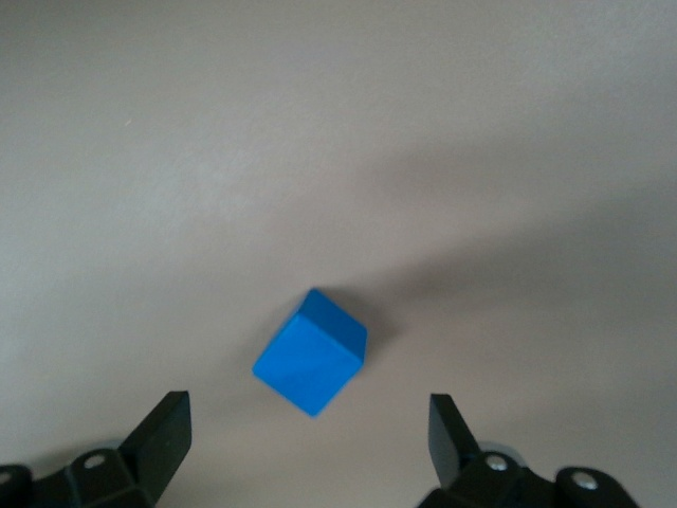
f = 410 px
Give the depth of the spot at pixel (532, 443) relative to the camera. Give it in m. Roughly 0.290 m from the viewpoint.
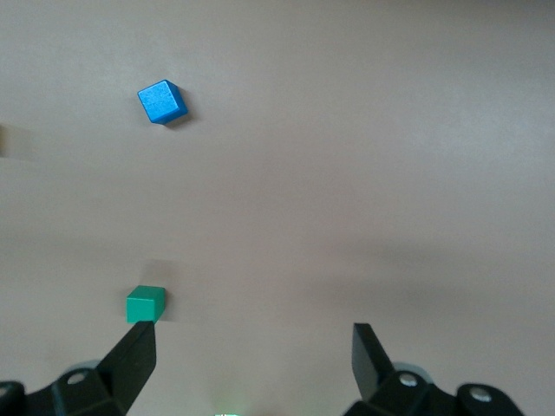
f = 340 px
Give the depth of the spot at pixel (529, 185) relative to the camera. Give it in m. Roughly 0.578 m from the viewpoint.
